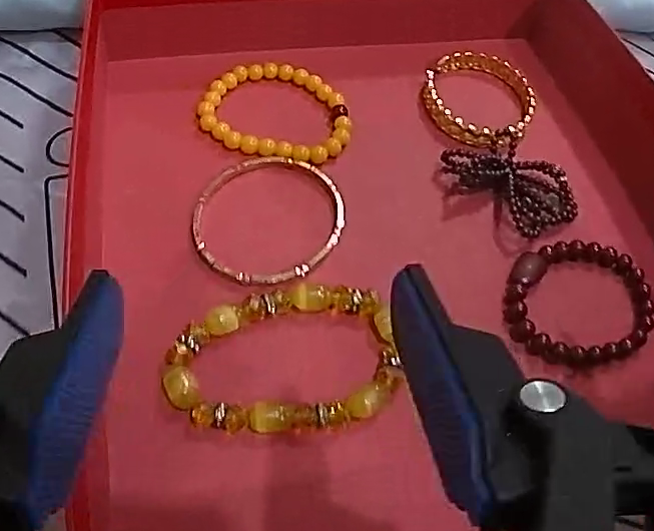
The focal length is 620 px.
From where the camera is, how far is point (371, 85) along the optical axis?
0.926 ft

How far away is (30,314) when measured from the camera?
20.1 centimetres

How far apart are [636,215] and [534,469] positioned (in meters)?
0.221

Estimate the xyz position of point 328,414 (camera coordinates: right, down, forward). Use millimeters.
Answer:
(1, 48, 194)

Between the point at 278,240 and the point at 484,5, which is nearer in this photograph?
the point at 278,240

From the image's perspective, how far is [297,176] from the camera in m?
0.249

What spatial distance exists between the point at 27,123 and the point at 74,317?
182 mm

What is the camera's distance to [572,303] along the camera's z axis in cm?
23.3

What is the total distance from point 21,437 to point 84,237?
12.2 centimetres

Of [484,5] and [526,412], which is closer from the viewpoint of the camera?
[526,412]

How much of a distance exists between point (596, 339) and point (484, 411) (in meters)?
0.163

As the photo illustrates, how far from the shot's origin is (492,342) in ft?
0.326

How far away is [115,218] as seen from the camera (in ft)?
0.738

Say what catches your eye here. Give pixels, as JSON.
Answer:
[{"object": "red tray", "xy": [78, 270]}, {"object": "yellow bead bracelet", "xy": [280, 360]}]

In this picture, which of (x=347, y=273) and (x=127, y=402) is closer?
(x=127, y=402)

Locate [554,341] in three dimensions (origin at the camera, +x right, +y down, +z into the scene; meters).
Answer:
(0.086, 0.032, 0.223)

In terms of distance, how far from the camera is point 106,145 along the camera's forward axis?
243mm

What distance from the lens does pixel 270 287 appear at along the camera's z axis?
221 millimetres
